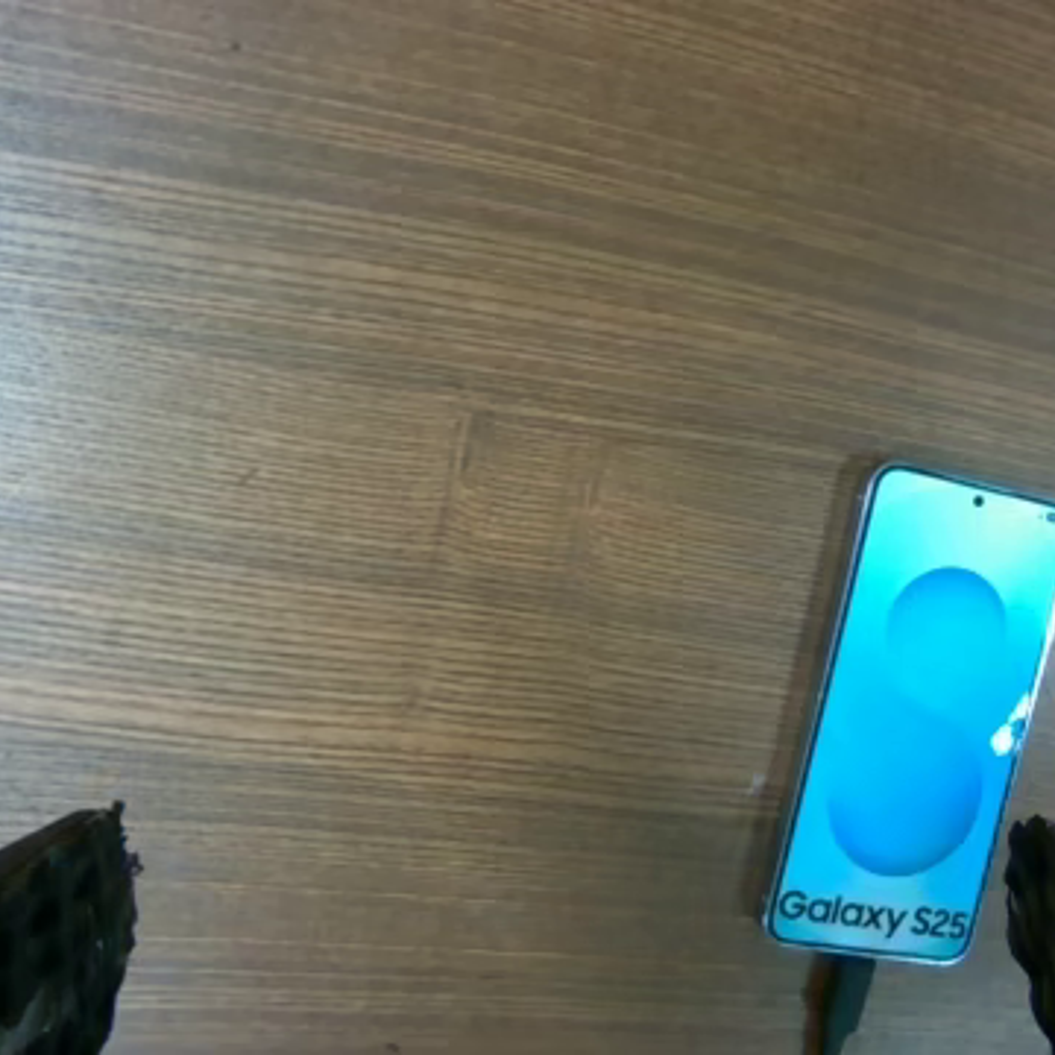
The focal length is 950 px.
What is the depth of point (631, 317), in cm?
26.2
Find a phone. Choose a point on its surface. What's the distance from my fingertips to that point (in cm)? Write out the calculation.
Where the fingertips would meet: pixel (580, 867), depth: about 9.5 cm
Phone: pixel (950, 602), depth: about 28.1 cm
Ahead = object depth - fingertip depth = 28.1 - 9.5 = 18.6 cm
Right of the fingertips: about 10.8 cm
Down from the fingertips: about -1.3 cm
Total distance = sqrt(ahead^2 + right^2 + down^2) = sqrt(18.6^2 + 10.8^2 + (-1.3)^2) = 21.5 cm
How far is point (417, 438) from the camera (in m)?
0.252
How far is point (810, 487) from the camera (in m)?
0.278
